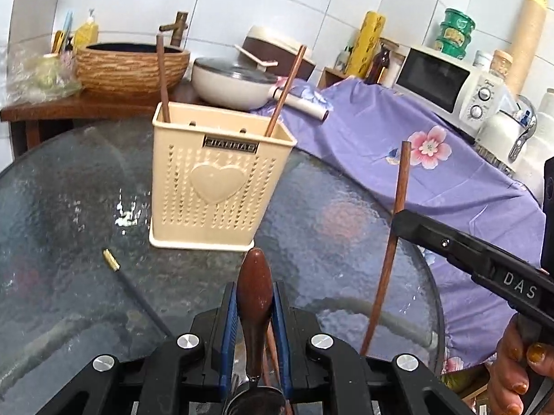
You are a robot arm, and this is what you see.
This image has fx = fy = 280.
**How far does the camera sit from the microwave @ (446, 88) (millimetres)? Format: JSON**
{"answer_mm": 771}

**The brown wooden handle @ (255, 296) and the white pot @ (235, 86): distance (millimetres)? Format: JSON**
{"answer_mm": 767}

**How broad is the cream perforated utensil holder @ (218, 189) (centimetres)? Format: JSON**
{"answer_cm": 13}

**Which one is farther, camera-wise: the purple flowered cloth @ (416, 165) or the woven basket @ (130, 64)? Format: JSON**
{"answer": "purple flowered cloth"}

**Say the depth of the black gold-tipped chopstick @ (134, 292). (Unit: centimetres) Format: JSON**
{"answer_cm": 27}

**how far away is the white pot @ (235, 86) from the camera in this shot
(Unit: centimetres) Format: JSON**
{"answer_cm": 75}

